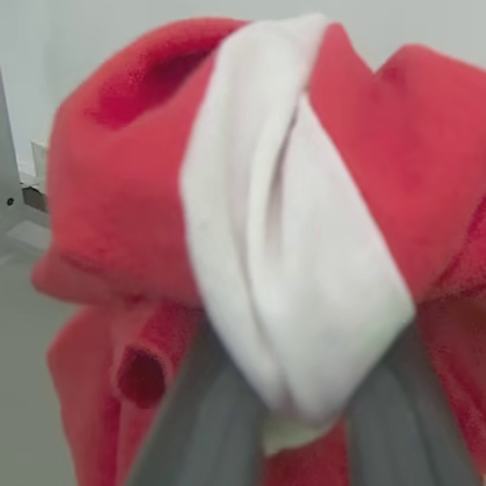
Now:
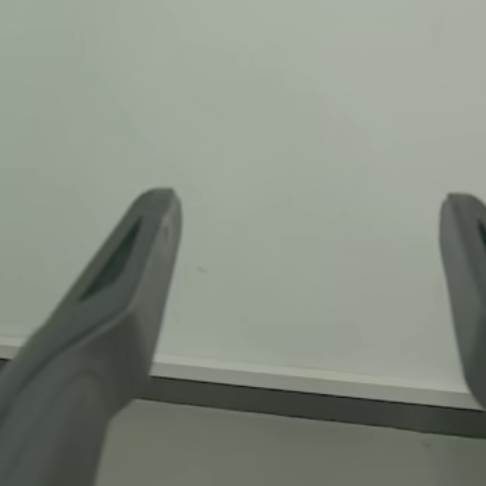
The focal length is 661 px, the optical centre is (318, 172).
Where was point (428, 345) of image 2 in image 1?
out of view
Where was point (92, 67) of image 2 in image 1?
[442, 19]
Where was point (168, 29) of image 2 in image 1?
out of view
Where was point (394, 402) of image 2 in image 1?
out of view
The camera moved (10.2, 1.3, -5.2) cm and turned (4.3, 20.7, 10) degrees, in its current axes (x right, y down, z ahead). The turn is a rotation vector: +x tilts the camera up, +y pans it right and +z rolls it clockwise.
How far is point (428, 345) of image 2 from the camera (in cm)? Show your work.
Match in image 1: out of view, so can't triangulate
Depth ≈ 76.3 cm
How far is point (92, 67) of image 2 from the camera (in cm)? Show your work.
Match in image 1: (442, 19)
Lens distortion: small
Without the rotation = (442, 19) rotated by (-4.3, -20.7, -10) degrees = (178, 72)
Disparity in x = 178 - 92 = 86 px
Pixels from centre = 178 - 318 = -140 px
Depth = (focal length × move right - pixels from centre × move ahead) / disparity = (661 × 10.2 - (-140) × (-5.2)) / 86 = (6742.2 - 728) / 86 = 6014.2 / 86 = 69.9 cm
